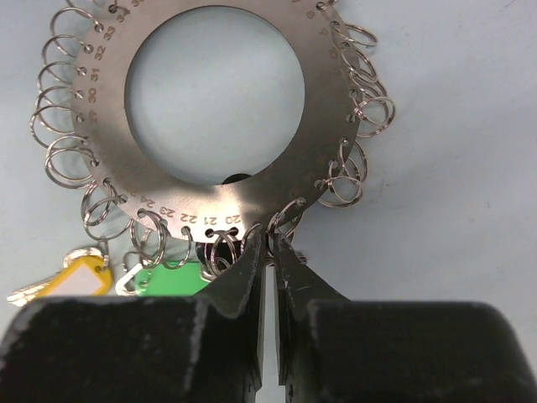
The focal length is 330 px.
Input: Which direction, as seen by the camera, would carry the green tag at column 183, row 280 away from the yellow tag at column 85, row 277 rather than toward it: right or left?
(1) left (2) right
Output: 2
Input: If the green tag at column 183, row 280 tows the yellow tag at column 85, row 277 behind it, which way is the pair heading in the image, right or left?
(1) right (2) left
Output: 1
